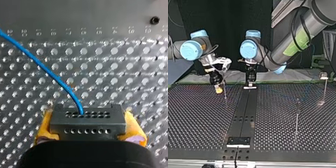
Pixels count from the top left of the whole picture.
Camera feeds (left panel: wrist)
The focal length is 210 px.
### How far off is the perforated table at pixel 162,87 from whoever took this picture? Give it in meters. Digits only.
0.272

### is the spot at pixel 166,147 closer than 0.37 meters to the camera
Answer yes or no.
yes

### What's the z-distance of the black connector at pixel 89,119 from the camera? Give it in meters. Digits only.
0.122

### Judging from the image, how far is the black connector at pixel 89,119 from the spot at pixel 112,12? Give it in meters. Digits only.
0.181

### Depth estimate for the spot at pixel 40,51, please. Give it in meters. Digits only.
0.285

